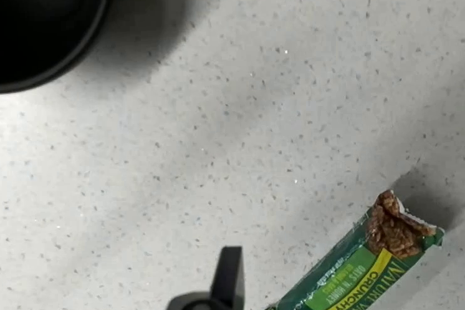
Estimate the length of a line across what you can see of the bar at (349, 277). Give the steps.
Actual size: about 4.0 cm
Edges: (326, 254), (374, 302)
Size in pixels = sqrt((374 - 326)^2 + (302 - 254)^2) = 68 px
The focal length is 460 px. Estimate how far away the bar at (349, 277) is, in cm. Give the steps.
Depth = focal length * actual size / size in pixels = 460 * 4.0 / 68 = 27.1 cm
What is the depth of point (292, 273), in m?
0.29
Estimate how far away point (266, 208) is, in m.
0.28
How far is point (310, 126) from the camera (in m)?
0.27
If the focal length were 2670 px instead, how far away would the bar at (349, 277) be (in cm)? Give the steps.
Depth = focal length * actual size / size in pixels = 2670 * 4.0 / 68 = 157.1 cm
